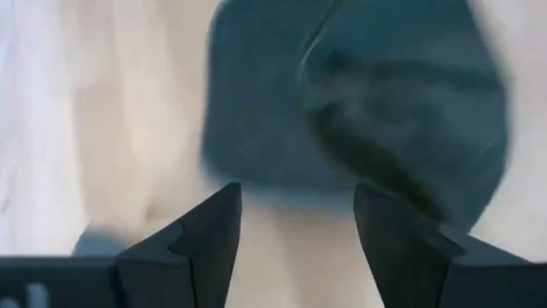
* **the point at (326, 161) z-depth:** 8 in
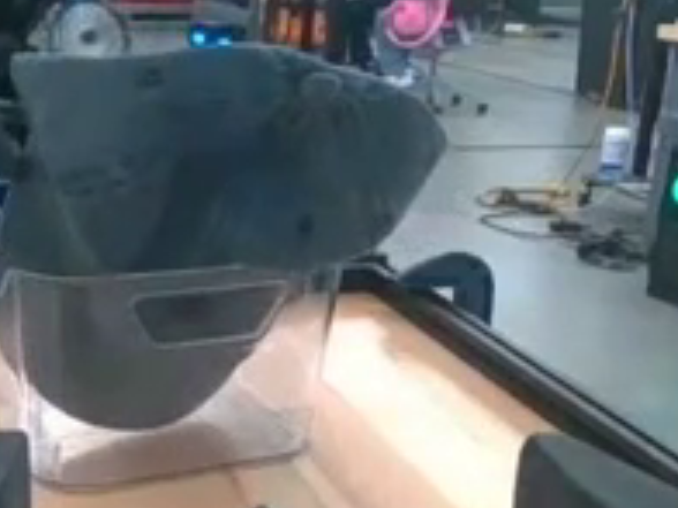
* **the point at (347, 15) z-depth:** 203 in
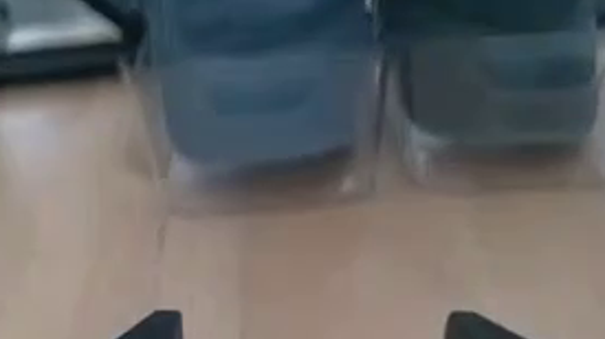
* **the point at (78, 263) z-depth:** 17 in
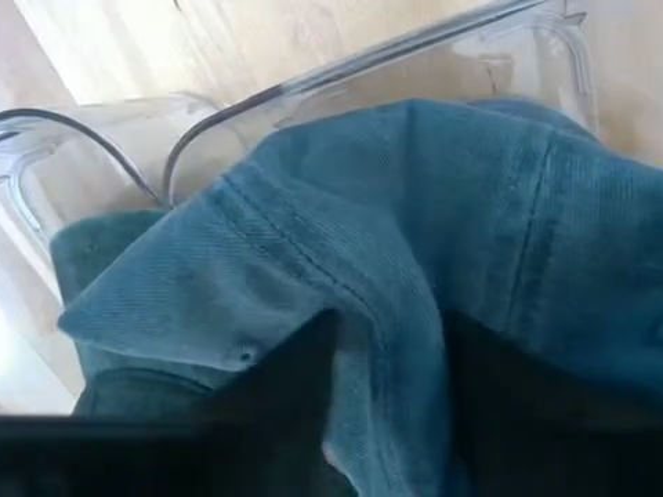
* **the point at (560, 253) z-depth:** 4 in
